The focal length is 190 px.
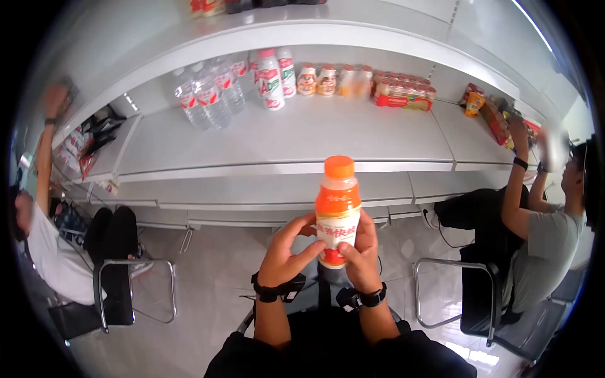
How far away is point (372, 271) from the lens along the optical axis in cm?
30.2

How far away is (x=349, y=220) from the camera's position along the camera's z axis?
26.8 cm

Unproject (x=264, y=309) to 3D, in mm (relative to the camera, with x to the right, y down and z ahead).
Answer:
(-83, 249, 316)

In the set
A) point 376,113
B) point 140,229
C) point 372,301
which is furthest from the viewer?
point 140,229

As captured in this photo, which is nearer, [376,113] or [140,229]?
[376,113]

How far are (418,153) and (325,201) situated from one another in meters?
0.491

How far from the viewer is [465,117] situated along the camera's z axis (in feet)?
1.969

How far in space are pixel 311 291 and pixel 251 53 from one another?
682 millimetres

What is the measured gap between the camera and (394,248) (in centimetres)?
108.9

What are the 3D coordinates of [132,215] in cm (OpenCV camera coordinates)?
(-101.5, 18.9, 77.9)

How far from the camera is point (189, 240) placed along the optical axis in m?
1.148

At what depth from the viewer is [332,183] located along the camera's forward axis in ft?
0.841

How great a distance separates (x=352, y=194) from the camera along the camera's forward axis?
0.868ft

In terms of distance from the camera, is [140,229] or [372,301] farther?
[140,229]

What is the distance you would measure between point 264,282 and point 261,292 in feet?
0.060

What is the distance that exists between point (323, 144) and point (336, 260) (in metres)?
0.352

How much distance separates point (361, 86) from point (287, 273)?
1.828 feet

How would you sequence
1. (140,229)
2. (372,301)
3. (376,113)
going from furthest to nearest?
1. (140,229)
2. (376,113)
3. (372,301)

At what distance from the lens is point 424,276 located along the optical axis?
1140 millimetres

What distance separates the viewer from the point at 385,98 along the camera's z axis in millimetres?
539

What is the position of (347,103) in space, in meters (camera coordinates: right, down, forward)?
(0.130, -0.254, 0.567)

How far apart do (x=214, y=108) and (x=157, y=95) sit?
408 mm
